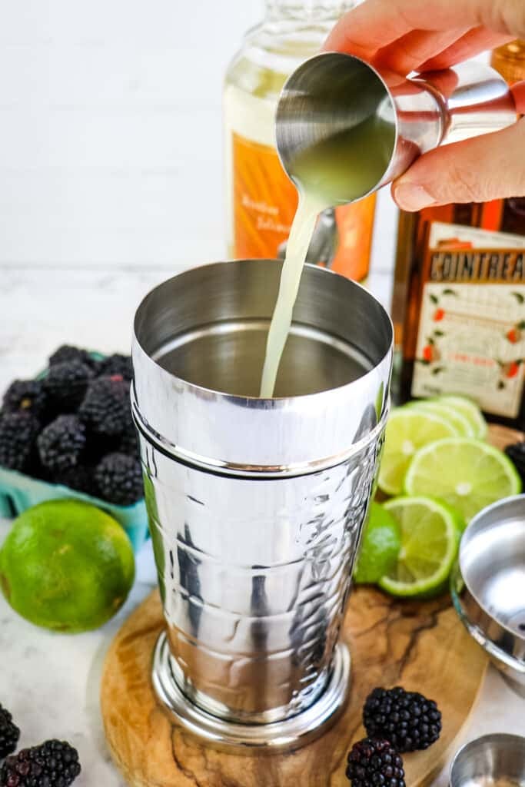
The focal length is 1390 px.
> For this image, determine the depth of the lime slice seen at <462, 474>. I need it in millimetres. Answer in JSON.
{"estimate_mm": 583}
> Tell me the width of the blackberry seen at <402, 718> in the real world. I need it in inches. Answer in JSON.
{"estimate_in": 0.8}
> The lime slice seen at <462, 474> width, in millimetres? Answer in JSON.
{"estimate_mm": 47}
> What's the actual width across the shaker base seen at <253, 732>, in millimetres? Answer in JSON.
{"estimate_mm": 64}
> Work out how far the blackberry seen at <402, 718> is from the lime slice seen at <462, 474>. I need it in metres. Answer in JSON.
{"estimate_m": 0.133}
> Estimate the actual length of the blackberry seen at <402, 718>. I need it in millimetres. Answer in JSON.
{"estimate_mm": 28}
